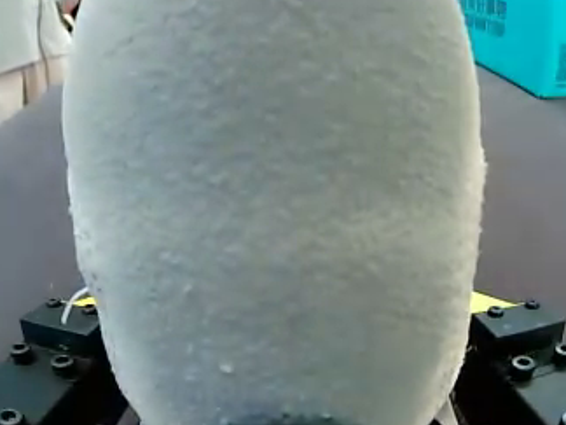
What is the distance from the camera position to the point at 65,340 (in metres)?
0.070

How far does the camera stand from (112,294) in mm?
53

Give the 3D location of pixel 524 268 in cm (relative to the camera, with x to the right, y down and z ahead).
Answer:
(10.6, 2.9, 13.7)

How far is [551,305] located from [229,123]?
5.78 inches

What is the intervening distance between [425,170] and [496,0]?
1.397 ft

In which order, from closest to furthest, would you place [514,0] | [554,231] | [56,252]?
[554,231] → [56,252] → [514,0]

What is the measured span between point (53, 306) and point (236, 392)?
60mm

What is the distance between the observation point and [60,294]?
5.82 inches

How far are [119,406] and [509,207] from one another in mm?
195

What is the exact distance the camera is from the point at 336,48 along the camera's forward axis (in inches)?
1.64

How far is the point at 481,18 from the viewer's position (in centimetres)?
36.4

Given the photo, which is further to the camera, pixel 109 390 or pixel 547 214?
pixel 547 214

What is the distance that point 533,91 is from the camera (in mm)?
302

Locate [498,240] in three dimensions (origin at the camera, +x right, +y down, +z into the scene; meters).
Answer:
(0.102, 0.017, 0.155)

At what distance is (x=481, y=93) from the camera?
0.314 m

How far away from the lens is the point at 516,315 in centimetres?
7.4

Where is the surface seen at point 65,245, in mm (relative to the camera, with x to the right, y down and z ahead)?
(-119, 22, 177)

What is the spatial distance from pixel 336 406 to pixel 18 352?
0.219ft

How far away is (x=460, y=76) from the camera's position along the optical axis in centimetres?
4.6

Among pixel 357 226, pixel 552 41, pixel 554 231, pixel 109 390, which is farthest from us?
pixel 552 41

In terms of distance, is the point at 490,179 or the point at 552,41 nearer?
the point at 490,179

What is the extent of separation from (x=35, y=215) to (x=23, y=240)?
2.5 centimetres

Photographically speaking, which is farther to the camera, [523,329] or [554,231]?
[554,231]
